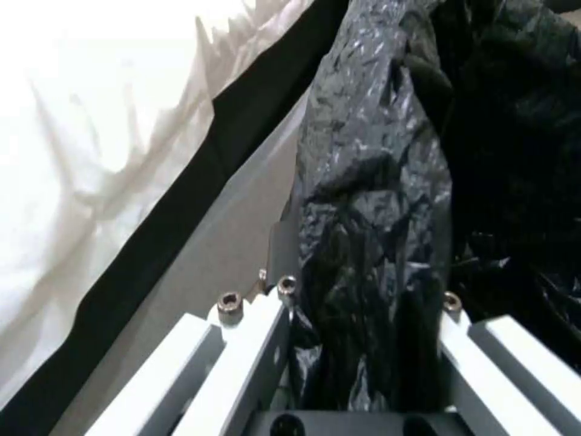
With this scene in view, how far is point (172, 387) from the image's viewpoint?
69 millimetres

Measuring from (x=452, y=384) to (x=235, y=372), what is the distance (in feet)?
0.176

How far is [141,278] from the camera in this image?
444 mm

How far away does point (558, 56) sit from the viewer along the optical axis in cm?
14.6

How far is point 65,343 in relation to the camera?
34.1 cm

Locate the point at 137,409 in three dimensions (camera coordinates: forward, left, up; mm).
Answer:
(63, 33, -31)

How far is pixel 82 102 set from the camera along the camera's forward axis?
11.73 inches

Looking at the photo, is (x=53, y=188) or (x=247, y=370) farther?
(x=53, y=188)

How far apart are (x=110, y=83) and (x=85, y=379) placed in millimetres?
281

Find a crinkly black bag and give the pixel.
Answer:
(376, 181)

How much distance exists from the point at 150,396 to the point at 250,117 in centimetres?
58.9

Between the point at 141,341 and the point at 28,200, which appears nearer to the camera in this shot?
the point at 28,200

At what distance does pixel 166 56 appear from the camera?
373 millimetres

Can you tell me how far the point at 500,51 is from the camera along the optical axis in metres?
0.153

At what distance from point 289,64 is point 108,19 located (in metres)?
0.462

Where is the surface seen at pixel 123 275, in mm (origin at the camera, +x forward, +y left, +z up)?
(413, 236, -62)

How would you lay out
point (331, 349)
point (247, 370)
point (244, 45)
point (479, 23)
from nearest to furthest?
point (247, 370) < point (331, 349) < point (479, 23) < point (244, 45)

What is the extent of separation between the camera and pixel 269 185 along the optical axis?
0.644 metres
